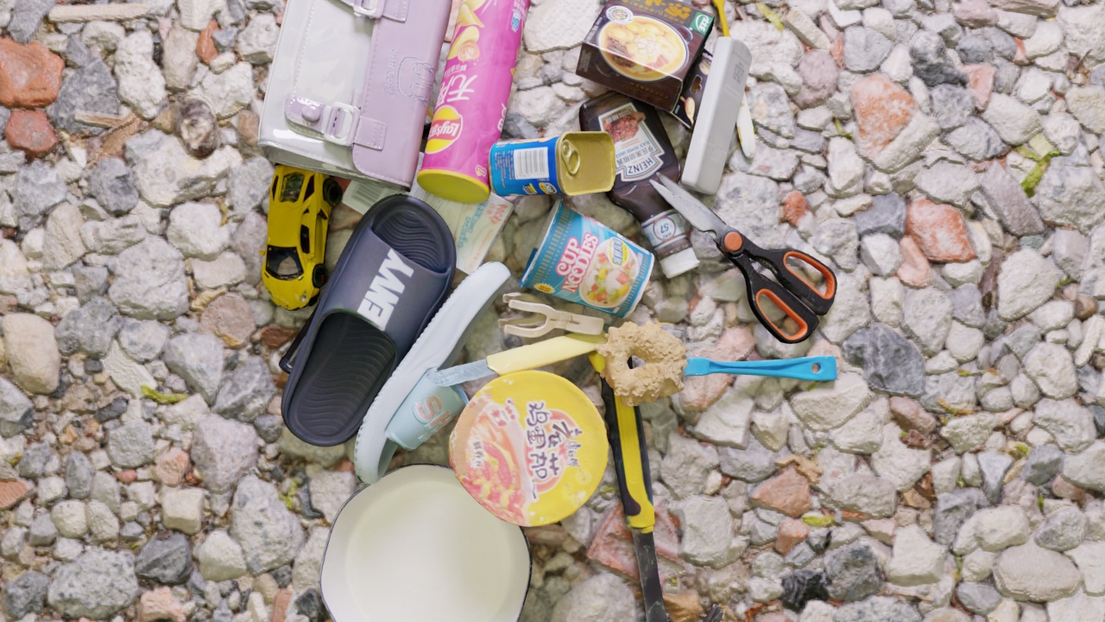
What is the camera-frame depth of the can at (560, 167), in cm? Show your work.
Edges: (489, 174), (615, 158)
Physical span across the view ≈ 12.1 cm
Span in pixels = √((615 - 489)² + (174 - 158)²) = 127 px
Focal length ≈ 790 px
Distance from the camera = focal length · physical span / span in pixels = 790 · 12.1 / 127 = 75.3 cm
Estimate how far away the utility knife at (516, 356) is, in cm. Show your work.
Edges: (432, 382), (604, 338)
Physical span across the view ≈ 16.8 cm
Span in pixels = √((604 - 432)² + (382 - 338)²) = 178 px
Distance from the camera = focal length · physical span / span in pixels = 790 · 16.8 / 178 = 74.6 cm
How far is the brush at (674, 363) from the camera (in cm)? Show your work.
Edges: (607, 383), (831, 355)
Physical span across the view ≈ 22.3 cm
Span in pixels = √((831 - 607)² + (383 - 355)²) = 226 px
Distance from the camera = focal length · physical span / span in pixels = 790 · 22.3 / 226 = 78.0 cm
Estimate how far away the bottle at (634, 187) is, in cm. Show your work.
Edges: (608, 92), (681, 274)
Physical span across the view ≈ 19.8 cm
Span in pixels = √((681 - 608)² + (274 - 92)²) = 196 px
Distance from the camera = focal length · physical span / span in pixels = 790 · 19.8 / 196 = 79.8 cm
